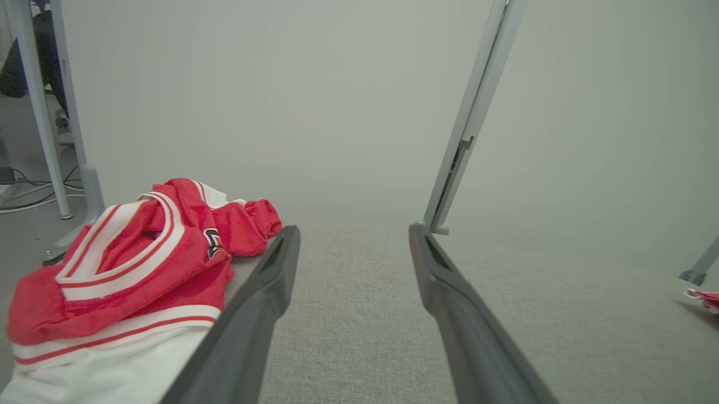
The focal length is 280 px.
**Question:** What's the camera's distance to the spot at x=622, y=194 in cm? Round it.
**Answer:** About 80 centimetres

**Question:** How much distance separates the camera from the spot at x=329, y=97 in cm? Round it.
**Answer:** About 70 centimetres

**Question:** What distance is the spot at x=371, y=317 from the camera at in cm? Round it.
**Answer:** About 27 centimetres

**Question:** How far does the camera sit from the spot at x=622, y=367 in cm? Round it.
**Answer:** About 26 centimetres

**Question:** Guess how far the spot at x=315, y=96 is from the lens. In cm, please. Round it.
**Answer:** About 70 centimetres

